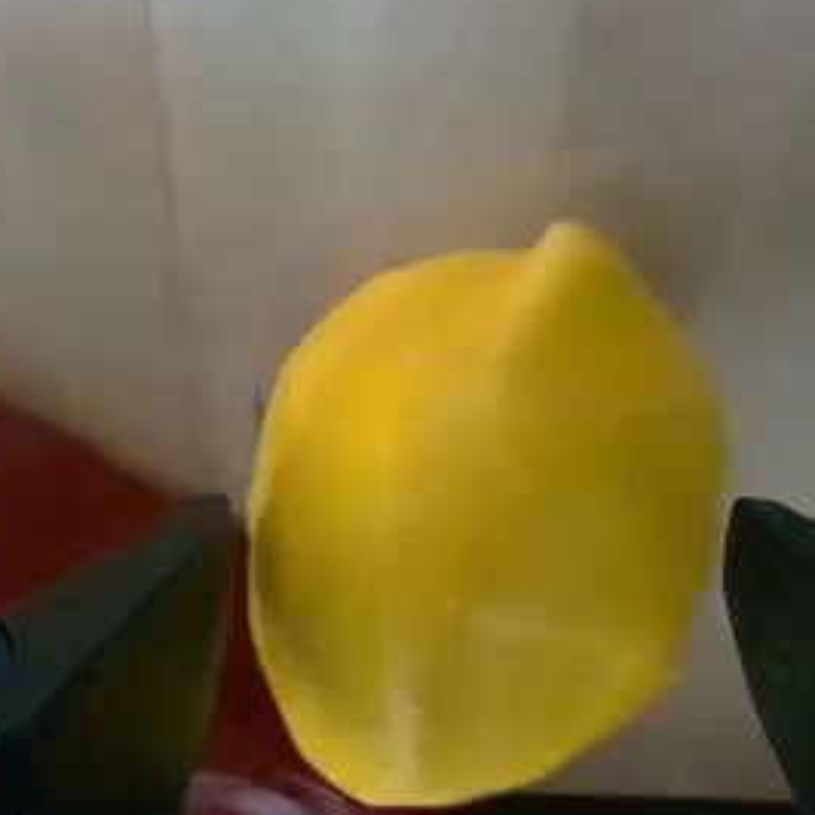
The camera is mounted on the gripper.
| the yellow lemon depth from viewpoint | 8.9 cm |
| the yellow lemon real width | 5.0 cm |
